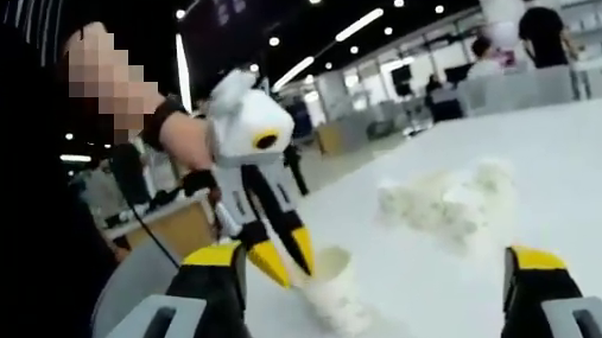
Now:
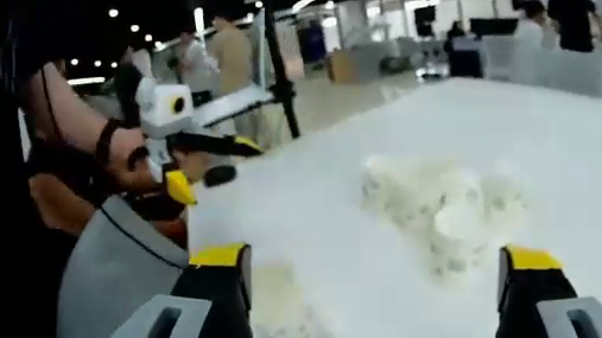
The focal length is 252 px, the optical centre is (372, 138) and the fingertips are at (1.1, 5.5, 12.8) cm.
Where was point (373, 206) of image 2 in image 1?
[392, 218]
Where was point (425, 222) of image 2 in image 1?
[437, 217]
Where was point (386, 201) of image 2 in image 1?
[401, 209]
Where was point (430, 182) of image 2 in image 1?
[434, 183]
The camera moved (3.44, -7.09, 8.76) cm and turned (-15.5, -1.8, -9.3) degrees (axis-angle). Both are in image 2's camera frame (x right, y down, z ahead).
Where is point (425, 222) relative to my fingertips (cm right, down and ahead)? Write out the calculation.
Match in image 1: (437, 217)
Lens distortion: small
Corrected for the turn = (437, 217) rotated by (15.5, 1.8, 9.3) degrees = (434, 157)
Parallax in y = 157 - 222 = -65 px
Pixels from centre = 157 - 138 = 19 px
Depth = (focal length × move down - pixels from centre × move ahead) / parallax = (252 × (-7.09) - 19 × 8.76) / (-65) = (-1786.68 - 166.44) / (-65) = -1953.12 / (-65) = 30.0 cm
Right of the camera ≈ 6.7 cm
Down from the camera ≈ 10.5 cm
From the fingertips = (right, down, depth) - fingertips = (6.7, 10.5, 30.0) - (1.1, 5.5, 12.8) = (5.6, 5.0, 17.2) cm
If I closed now, would that point be between the fingertips? no
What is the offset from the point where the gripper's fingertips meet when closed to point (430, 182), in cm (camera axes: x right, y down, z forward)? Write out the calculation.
Match in image 1: (434, 183)
Lens distortion: small
Corrected for the turn = (434, 183) rotated by (15.5, 1.8, 9.3) degrees = (439, 125)
Parallax in y = 125 - 182 = -57 px
Pixels from centre = 125 - 138 = -13 px
Depth = (focal length × move down - pixels from centre × move ahead) / parallax = (252 × (-7.09) - (-13) × 8.76) / (-57) = (-1786.68 - (-113.88)) / (-57) = -1672.8 / (-57) = 29.3 cm
Right of the camera = (x - centre x) × depth / focal length = (430 - 372) × 29.3 / 252 = 6.7 cm
Down from the camera = (y - centre y) × depth / focal length = (182 - 138) × 29.3 / 252 = 5.1 cm
From the fingertips = (right, down, depth) - fingertips = (6.7, 5.1, 29.3) - (1.1, 5.5, 12.8) = (5.6, -0.4, 16.5) cm
If I closed now, would that point be between the fingertips? no
